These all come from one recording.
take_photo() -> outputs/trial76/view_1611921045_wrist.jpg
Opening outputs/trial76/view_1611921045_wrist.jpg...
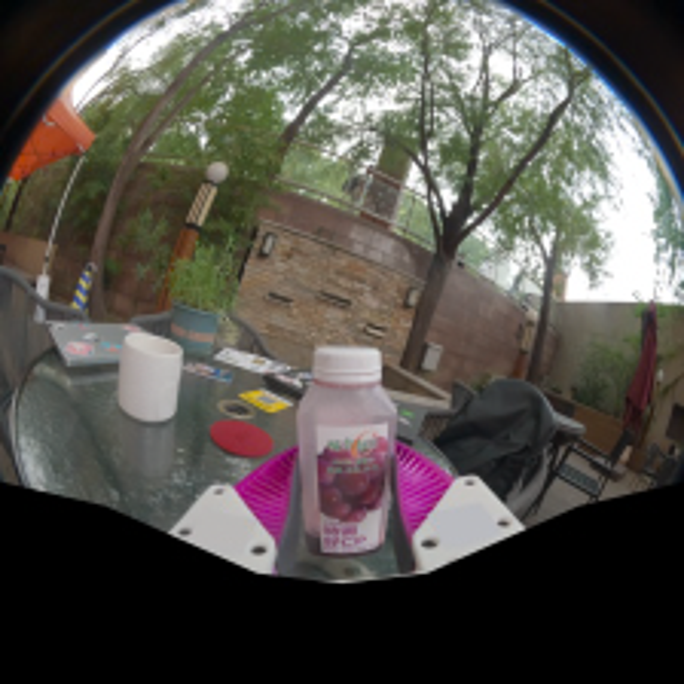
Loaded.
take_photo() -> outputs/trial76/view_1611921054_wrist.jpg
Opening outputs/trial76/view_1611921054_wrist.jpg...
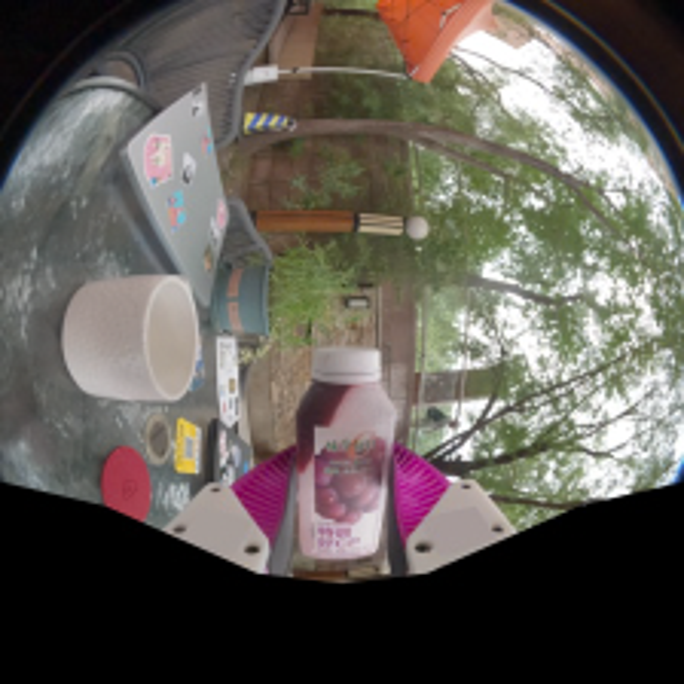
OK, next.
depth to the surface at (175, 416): 0.31 metres
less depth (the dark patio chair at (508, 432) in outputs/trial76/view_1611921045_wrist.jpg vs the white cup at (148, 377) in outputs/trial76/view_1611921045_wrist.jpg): the white cup
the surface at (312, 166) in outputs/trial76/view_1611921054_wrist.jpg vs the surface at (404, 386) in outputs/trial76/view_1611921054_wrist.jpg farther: the surface at (404, 386) in outputs/trial76/view_1611921054_wrist.jpg
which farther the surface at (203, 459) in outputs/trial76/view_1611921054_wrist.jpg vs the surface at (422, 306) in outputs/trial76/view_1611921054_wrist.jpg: the surface at (422, 306) in outputs/trial76/view_1611921054_wrist.jpg
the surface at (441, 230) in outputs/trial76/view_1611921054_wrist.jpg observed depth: 2.66 metres
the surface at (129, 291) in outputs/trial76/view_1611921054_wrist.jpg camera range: 0.13 metres
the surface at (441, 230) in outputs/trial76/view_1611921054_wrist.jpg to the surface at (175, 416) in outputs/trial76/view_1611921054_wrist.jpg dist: 3.01 metres
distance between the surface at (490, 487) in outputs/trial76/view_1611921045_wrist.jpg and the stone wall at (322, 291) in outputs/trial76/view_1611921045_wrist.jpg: 3.17 metres
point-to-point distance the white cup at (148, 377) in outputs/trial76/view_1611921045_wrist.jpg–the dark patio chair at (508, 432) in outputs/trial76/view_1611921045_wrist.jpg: 0.72 metres
